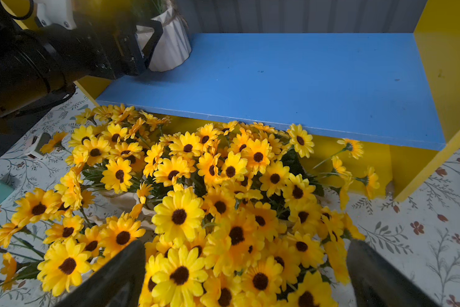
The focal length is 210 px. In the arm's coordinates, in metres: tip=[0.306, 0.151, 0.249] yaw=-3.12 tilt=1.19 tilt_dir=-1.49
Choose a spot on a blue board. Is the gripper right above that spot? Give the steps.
Blue board: pixel (344, 84)
Where the gripper would land: (267, 283)
Offset right in the image ≈ 0.117 m
Offset up in the image ≈ 0.212 m
Image right, in the arm's axes = (cos(yaw), sin(yaw)) = (cos(-3.12), sin(-3.12)) = (-1.000, -0.022)
Image up, in the arm's axes = (-sin(yaw), cos(yaw)) = (0.022, -1.000)
Move = offset right × image right + offset up × image up = 0.117 × (-1.000, -0.022) + 0.212 × (0.022, -1.000) = (-0.112, -0.215) m
Goal = tip + move = (0.306, 0.151) + (-0.112, -0.215) = (0.194, -0.064) m
Length of the move = √((-0.112)² + (-0.215)²) = 0.242 m
Lined up (within 0.02 m)? 0.242 ≥ 0.02, so no
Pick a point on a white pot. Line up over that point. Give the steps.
White pot: pixel (171, 54)
Where the gripper would land: (267, 283)
Offset right in the image ≈ -0.147 m
Offset up in the image ≈ 0.302 m
Image right, in the arm's axes = (cos(yaw), sin(yaw)) = (cos(-3.12), sin(-3.12)) = (-1.000, -0.022)
Image up, in the arm's axes = (-sin(yaw), cos(yaw)) = (0.022, -1.000)
Move = offset right × image right + offset up × image up = -0.147 × (-1.000, -0.022) + 0.302 × (0.022, -1.000) = (0.154, -0.299) m
Goal = tip + move = (0.306, 0.151) + (0.154, -0.299) = (0.460, -0.148) m
Length of the move = √(0.154² + (-0.299)²) = 0.336 m
Lined up to begin with (within 0.02 m)? 0.336 ≥ 0.02, so no
